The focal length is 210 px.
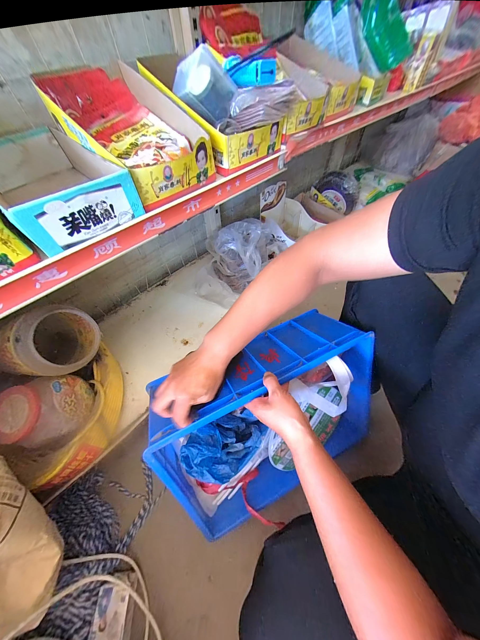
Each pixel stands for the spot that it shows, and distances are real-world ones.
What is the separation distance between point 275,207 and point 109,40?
0.552 m

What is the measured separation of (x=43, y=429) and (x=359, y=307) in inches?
28.09

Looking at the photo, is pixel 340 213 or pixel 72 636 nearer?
pixel 72 636

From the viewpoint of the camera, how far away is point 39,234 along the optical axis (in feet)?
0.837

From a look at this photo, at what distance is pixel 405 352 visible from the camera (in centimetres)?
42.6

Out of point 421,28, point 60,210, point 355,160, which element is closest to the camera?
point 60,210

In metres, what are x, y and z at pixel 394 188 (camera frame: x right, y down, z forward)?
(0.752, -0.638, 1.016)

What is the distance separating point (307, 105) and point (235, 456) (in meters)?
0.685

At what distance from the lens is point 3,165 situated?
0.375 m

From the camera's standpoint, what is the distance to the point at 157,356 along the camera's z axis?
65.0 cm

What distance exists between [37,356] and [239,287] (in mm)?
544

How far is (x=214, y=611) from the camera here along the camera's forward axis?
0.458 meters

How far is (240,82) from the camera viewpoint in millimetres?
384

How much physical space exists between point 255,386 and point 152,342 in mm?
430

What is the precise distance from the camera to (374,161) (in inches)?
42.98

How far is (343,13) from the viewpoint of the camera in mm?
472

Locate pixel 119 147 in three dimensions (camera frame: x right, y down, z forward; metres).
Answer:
(-0.217, -0.310, 0.376)

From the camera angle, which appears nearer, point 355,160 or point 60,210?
point 60,210

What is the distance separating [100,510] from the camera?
21.36 inches

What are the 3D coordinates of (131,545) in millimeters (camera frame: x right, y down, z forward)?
(-261, 541, 502)

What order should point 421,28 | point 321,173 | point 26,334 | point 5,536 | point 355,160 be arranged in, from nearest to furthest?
point 5,536 → point 26,334 → point 421,28 → point 321,173 → point 355,160

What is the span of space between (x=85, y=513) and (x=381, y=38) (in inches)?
54.27

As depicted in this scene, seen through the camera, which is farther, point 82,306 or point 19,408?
point 82,306
